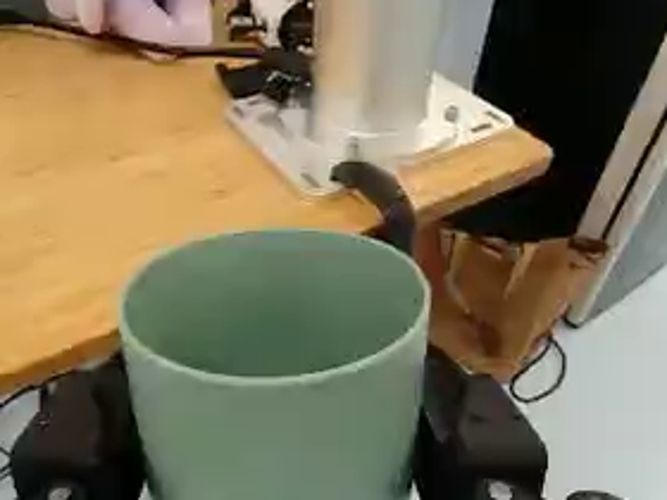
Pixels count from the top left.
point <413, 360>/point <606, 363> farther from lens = Point <606, 363>.
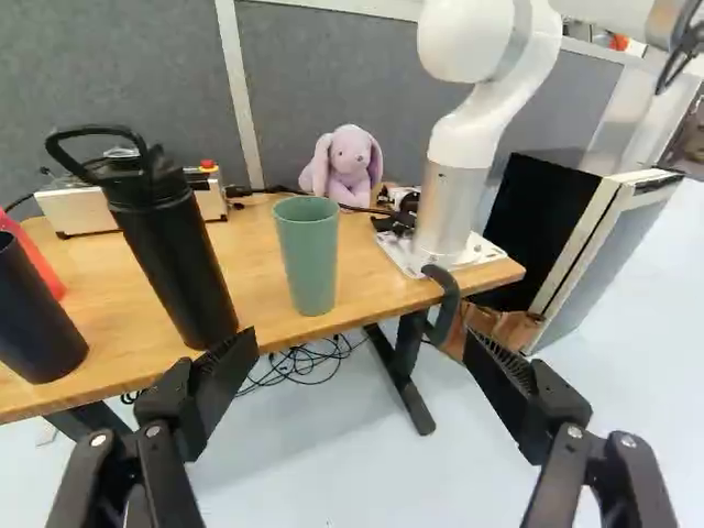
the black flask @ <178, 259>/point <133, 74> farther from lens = Point <133, 74>.
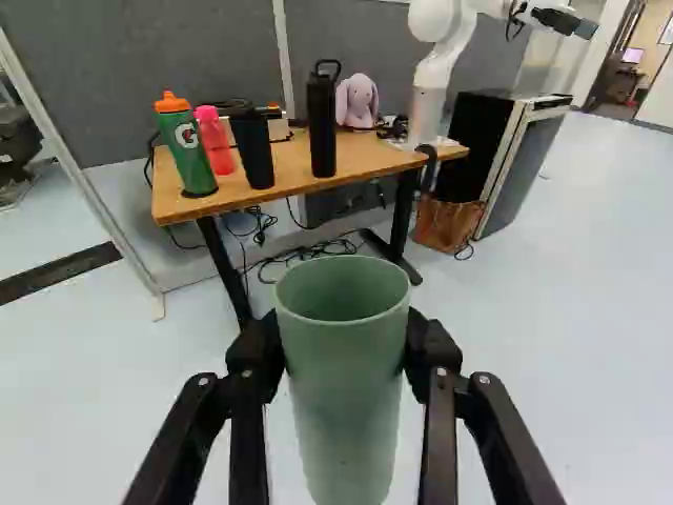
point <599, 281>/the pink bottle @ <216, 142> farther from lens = Point <599, 281>.
